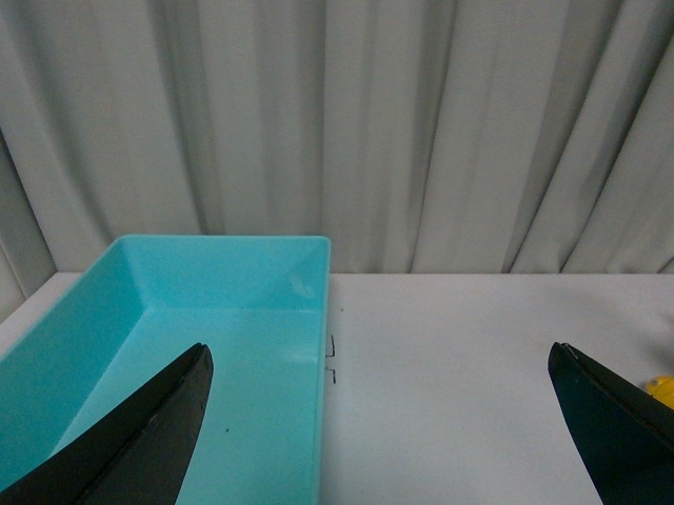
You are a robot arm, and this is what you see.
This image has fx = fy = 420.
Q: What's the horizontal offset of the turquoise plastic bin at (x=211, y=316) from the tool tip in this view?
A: Looks like 16.0 cm left.
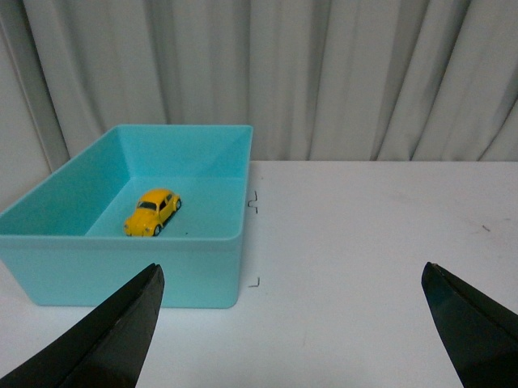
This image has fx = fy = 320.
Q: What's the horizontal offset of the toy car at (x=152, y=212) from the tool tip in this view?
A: Looks like 15.1 cm left.
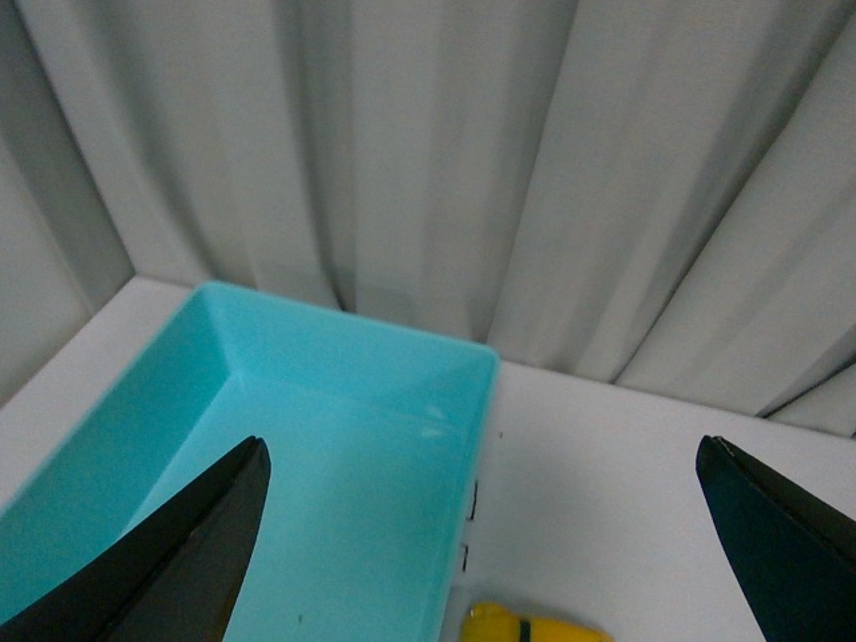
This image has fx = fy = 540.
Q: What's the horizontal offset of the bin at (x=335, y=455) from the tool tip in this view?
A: Looks like 8.4 cm left.
